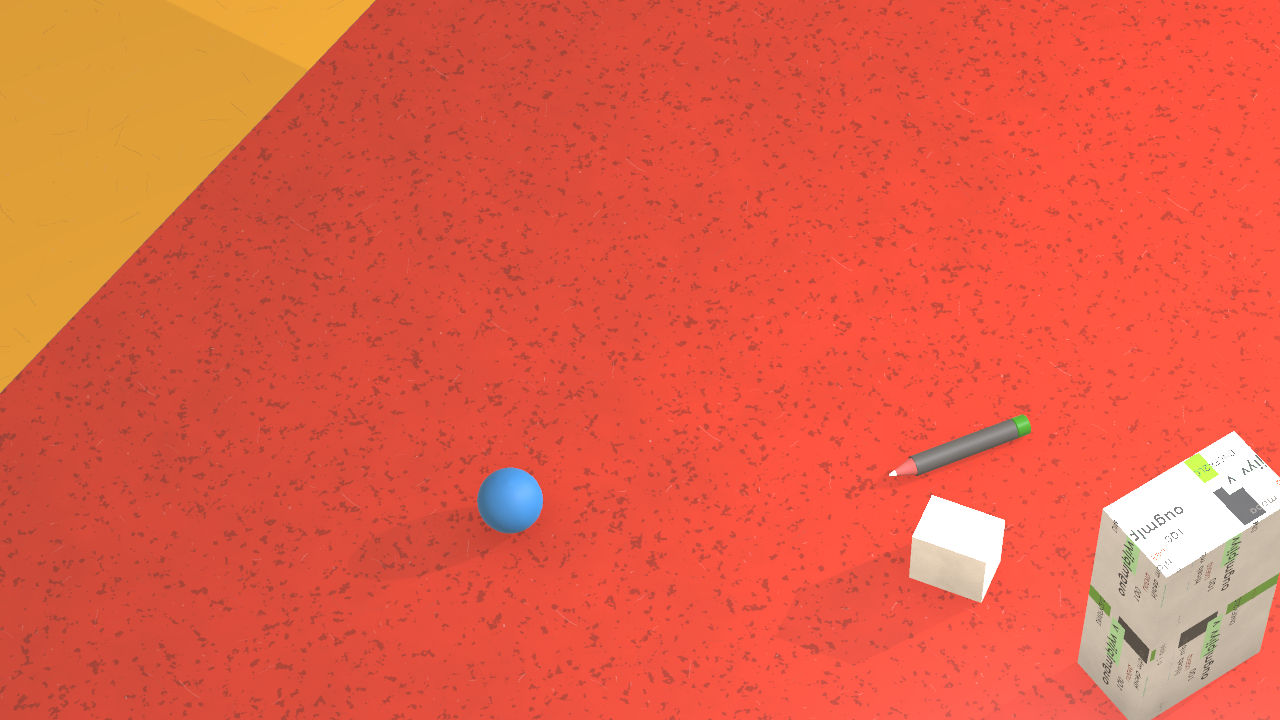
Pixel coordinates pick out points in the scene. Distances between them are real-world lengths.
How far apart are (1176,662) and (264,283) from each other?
0.690 m

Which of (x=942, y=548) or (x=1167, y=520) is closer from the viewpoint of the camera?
(x=1167, y=520)

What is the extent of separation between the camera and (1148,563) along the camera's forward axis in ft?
5.905

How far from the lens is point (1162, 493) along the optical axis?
182.3 cm

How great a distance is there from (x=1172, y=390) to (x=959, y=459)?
158 mm

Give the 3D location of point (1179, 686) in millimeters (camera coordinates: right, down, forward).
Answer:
(334, 202, 1917)

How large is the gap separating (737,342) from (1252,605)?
413 millimetres

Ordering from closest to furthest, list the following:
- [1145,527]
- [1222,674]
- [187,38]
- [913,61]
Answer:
[1145,527], [1222,674], [913,61], [187,38]

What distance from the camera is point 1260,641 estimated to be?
1.944 meters

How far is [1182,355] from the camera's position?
2.100 meters

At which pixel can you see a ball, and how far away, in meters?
(510,500), 1.994 meters

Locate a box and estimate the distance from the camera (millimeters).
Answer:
(1183, 579), 1804 millimeters

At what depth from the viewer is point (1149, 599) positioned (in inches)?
71.70

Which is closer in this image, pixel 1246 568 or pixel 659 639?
pixel 1246 568

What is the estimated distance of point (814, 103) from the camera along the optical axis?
224.7 centimetres

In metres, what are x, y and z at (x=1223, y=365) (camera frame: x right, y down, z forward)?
(0.395, 0.004, 2.094)

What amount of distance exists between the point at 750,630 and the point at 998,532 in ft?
0.556

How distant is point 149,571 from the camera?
2.015m

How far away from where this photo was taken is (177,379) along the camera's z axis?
210.9cm
